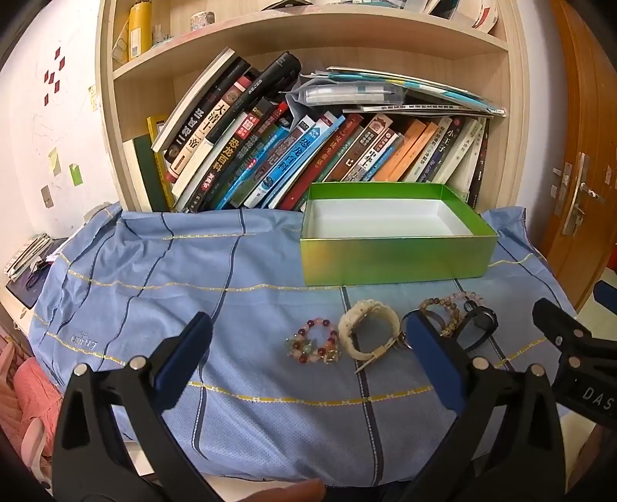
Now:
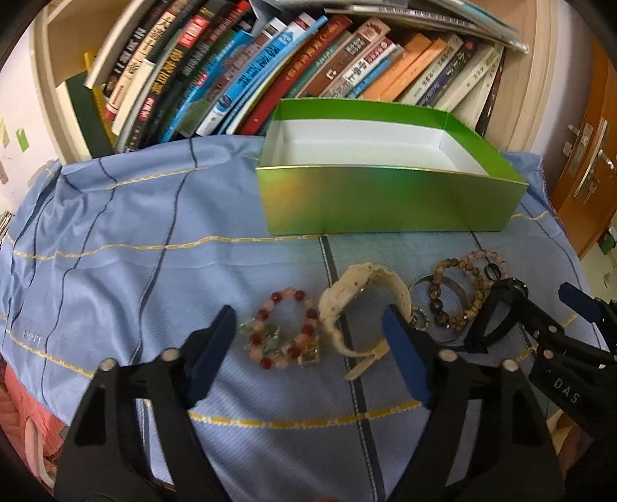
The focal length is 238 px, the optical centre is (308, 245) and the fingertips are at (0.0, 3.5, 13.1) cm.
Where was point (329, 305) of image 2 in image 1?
[344, 324]
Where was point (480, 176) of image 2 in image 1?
[463, 236]
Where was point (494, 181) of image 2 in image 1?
[475, 239]
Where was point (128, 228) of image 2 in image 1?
[189, 273]
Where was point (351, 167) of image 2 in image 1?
[364, 239]
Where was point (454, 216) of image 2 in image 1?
[441, 268]
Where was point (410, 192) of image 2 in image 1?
[407, 254]
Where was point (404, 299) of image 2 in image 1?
[396, 325]
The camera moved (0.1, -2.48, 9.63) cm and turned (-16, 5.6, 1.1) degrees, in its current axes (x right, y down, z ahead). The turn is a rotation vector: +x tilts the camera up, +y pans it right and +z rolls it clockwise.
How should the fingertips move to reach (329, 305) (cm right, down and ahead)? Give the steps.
Match in image 1: (344, 324)
Lens distortion: small
With the camera's turn undone = (344, 324) rotated by (16, -5.6, -1.1) degrees = (320, 254)
Shift in y = 254 - 305 = -51 px
Pixels from centre = 254 - 245 = 9 px
Depth = (focal length * move down - pixels from centre * move ahead) / shift = (238 * (-2.48) - 9 * 9.63) / (-51) = (-590.24 - 86.67) / (-51) = -676.91 / (-51) = 13.3 cm
Right of the camera = (x - centre x) * depth / focal length = (329 - 308) * 13.3 / 238 = 1.2 cm
Down from the camera = (y - centre y) * depth / focal length = (305 - 245) * 13.3 / 238 = 3.4 cm
Offset = (right, down, depth) - fingertips = (1.2, 3.4, 13.3) - (0.0, 3.5, 13.1) = (1.2, -0.1, 0.2) cm
If I closed now, would that point be between the fingertips? yes
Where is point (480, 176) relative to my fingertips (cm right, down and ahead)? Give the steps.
Match in image 1: (463, 236)
Lens distortion: too large to triangulate
Depth by eye ~ 16.3 cm
Right of the camera ~ 15.2 cm
Down from the camera ~ -6.1 cm
Offset = (right, down, depth) - fingertips = (15.2, -6.1, 16.3) - (0.0, 3.5, 13.1) = (15.2, -9.6, 3.2) cm
If I closed now, would that point be between the fingertips? no
